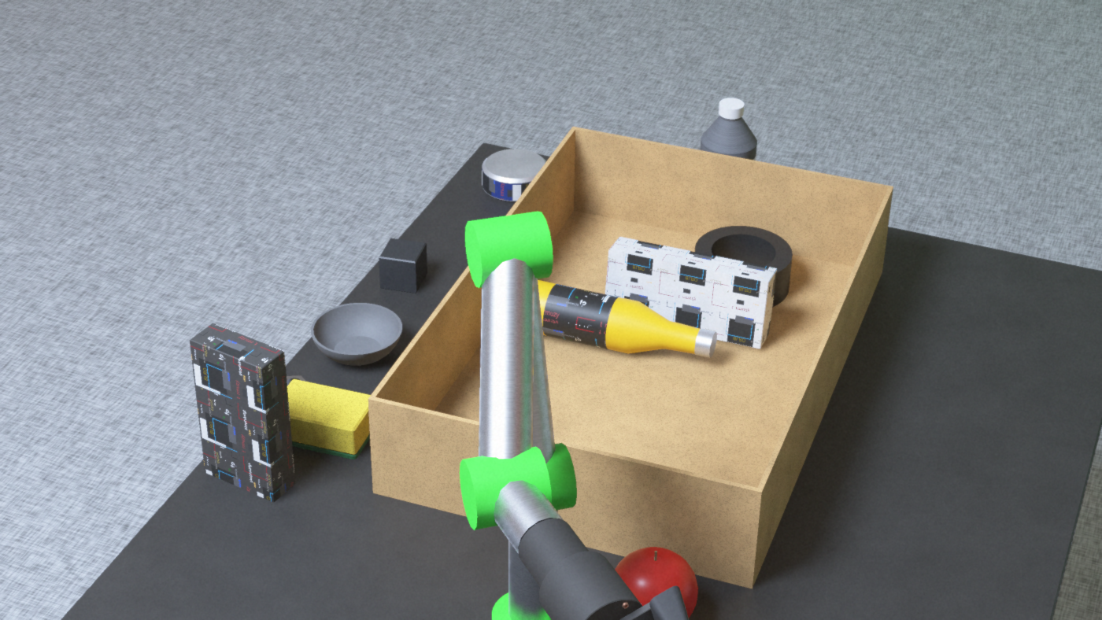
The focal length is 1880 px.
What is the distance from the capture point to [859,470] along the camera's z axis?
1.960m

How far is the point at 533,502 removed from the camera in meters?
1.474

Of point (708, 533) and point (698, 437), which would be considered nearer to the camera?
point (708, 533)

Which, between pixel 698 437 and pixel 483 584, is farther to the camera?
pixel 698 437

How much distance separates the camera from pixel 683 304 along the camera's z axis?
2136 millimetres

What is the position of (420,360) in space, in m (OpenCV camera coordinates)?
(-0.136, 0.053, 1.959)

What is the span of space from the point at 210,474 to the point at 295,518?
0.116 m

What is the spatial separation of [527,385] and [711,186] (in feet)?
2.653

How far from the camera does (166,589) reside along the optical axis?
5.900ft

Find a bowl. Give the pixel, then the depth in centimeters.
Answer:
(356, 333), 214.6 centimeters

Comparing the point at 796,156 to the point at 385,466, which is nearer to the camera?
the point at 385,466

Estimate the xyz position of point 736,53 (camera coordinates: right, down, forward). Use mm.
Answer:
(406, -561, 4116)

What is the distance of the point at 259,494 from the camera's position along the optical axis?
6.273 feet

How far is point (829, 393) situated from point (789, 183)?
317 mm

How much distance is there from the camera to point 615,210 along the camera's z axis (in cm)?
235.8

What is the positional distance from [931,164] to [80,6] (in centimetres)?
194.5

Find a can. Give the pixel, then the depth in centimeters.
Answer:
[510, 173], 239.3 centimeters

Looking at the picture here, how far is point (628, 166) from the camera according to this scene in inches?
91.23

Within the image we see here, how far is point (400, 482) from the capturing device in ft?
6.232
